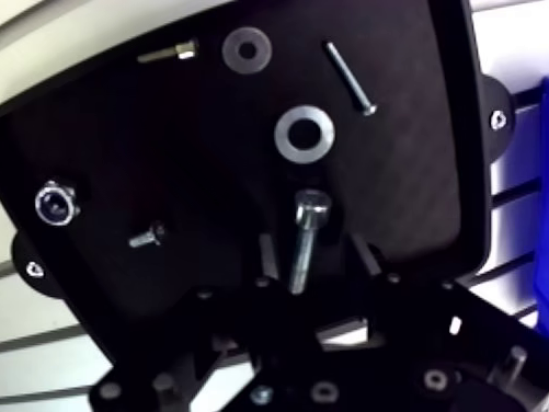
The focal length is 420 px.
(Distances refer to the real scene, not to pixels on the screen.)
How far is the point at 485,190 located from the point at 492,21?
7.4 centimetres

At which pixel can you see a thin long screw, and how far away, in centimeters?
(350, 78), 15.2 centimeters

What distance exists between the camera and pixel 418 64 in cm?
15.5

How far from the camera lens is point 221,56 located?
14.6cm

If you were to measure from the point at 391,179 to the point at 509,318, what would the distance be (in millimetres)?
82

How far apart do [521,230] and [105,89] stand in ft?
0.722

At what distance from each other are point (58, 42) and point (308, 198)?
118 millimetres

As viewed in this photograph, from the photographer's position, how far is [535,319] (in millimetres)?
245

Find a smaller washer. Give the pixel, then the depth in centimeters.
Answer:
(246, 48), 14.6 centimeters

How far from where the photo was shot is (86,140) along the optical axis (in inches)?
6.04

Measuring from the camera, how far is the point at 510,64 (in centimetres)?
16.2

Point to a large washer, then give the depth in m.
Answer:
[304, 132], 0.163 m

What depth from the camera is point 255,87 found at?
15.3 cm

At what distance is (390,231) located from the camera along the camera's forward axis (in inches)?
7.51

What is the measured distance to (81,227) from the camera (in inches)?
6.70

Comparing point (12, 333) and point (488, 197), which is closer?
point (488, 197)

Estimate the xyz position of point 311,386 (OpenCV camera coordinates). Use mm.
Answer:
(8, 38, 82)

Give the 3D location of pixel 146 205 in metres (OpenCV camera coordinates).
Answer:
(-0.053, 0.000, 0.170)

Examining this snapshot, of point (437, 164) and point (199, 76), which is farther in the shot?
point (437, 164)

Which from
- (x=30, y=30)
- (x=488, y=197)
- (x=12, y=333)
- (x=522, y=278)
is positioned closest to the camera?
(x=30, y=30)
